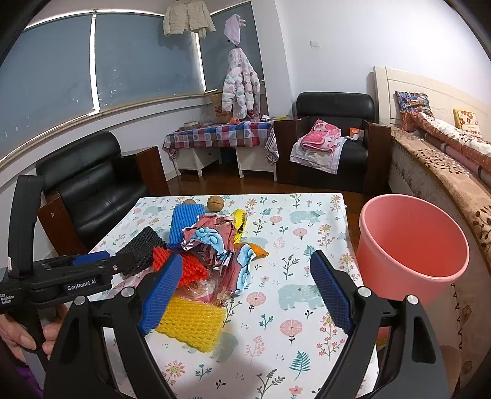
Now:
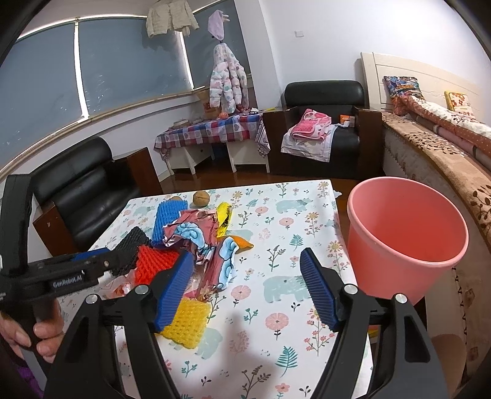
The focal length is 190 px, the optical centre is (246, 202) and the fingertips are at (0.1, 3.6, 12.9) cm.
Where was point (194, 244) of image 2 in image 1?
[214, 249]
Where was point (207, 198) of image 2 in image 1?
[222, 203]
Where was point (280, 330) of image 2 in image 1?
[294, 336]
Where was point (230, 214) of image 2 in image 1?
[244, 221]
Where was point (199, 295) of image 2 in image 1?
[216, 299]
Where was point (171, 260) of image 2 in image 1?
[189, 263]
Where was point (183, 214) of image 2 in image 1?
[202, 219]
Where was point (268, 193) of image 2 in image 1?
[282, 202]
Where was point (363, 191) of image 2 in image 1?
[374, 207]
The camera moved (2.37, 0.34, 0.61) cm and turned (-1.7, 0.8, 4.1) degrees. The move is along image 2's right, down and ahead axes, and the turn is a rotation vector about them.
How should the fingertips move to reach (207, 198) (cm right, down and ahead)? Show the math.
Same point in image 1: (222, 203)
Lens distortion: small
Corrected for the turn = (222, 203) rotated by (1.7, -0.8, -4.1) degrees = (219, 199)
Parallax in x = 219 - 207 = 12 px
Pixels from centre = 219 - 246 = -27 px
Depth = (focal length * move right - pixels from centre * move ahead) / parallax = (190 * 2.37 - (-27) * 0.61) / 12 = (450.3 - (-16.47)) / 12 = 466.77 / 12 = 38.9 cm
Right of the camera = (x - centre x) * depth / focal length = (207 - 246) * 38.9 / 190 = -8.0 cm
Down from the camera = (y - centre y) * depth / focal length = (198 - 202) * 38.9 / 190 = -0.8 cm
From the fingertips = (right, down, depth) - fingertips = (-8.0, -0.8, 38.9) - (0.1, 3.6, 12.9) = (-8.1, -4.4, 26.0) cm
If I closed now, would that point be between the fingertips? no
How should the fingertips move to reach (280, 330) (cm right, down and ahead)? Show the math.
Same point in image 1: (294, 336)
Lens distortion: too large to triangulate
Depth: about 15.5 cm
Right of the camera: about 3.3 cm
Down from the camera: about 12.8 cm
From the fingertips = (right, down, depth) - fingertips = (3.3, 12.8, 15.5) - (0.1, 3.6, 12.9) = (3.2, 9.2, 2.6) cm
If I closed now, would that point be between the fingertips? no
